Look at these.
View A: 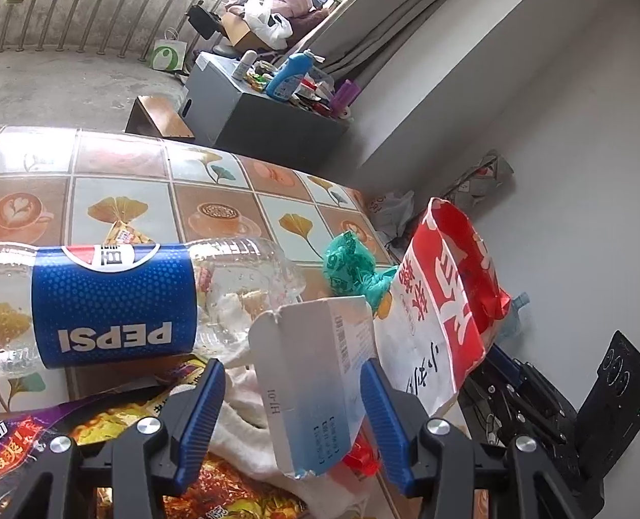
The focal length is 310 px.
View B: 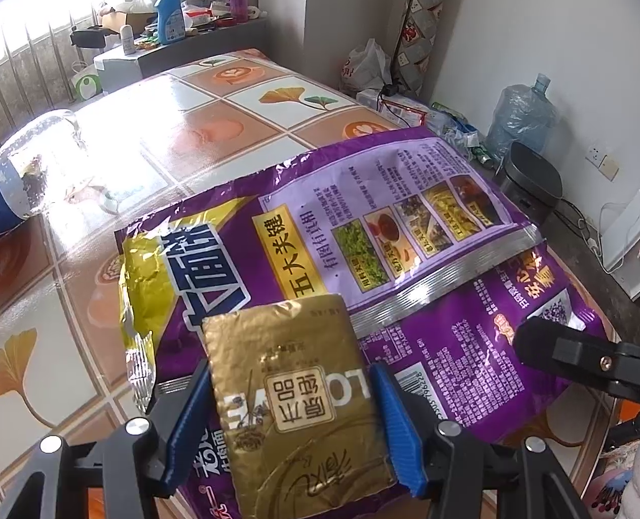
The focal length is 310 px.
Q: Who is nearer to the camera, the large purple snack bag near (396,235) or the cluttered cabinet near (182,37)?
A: The large purple snack bag
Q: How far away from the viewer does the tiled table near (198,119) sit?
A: Approximately 24.8 centimeters
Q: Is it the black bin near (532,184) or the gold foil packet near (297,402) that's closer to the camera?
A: The gold foil packet
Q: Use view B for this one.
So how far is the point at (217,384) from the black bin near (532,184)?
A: Approximately 106.1 centimeters
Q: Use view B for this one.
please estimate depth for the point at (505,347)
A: Approximately 12.3 centimeters
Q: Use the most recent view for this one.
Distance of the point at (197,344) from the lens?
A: Approximately 12.2 centimeters
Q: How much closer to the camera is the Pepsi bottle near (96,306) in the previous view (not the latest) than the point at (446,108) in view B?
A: 125.0 centimeters
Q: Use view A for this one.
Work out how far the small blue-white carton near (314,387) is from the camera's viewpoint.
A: Approximately 11.0 centimeters
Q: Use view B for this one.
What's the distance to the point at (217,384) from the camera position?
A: Approximately 8.8 centimeters
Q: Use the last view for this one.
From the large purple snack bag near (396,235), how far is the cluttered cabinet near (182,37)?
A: Approximately 100.7 centimeters
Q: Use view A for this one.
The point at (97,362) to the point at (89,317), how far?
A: Approximately 2.8 centimeters
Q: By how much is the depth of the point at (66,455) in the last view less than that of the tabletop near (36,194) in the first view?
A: 12.2 centimeters
